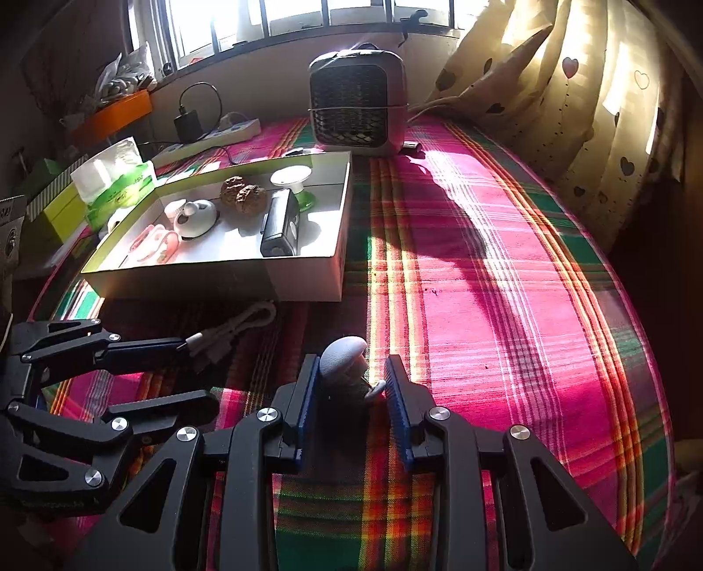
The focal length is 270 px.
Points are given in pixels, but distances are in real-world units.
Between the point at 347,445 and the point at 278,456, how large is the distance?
0.051 metres

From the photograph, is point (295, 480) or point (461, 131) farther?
point (461, 131)

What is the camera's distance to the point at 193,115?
0.403 meters

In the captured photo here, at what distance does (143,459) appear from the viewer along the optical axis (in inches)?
3.81

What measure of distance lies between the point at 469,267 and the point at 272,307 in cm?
12.9

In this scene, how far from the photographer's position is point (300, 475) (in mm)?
99

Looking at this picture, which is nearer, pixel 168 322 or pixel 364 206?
pixel 168 322

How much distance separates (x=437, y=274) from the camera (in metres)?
0.167

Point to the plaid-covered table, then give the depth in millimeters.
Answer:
[505,308], 145 millimeters

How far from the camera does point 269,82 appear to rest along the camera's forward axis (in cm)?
46.7

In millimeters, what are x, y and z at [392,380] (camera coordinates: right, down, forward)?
(17, 33, 102)

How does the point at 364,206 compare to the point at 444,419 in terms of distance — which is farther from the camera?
the point at 364,206

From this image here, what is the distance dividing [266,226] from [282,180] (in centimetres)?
5.6

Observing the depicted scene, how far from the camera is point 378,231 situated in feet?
0.652

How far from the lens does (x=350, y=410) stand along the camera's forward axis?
118mm

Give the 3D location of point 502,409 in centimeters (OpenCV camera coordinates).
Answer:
(7.4, 5.6, 10.8)

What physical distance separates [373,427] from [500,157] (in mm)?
372

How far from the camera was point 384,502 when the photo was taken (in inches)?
3.49
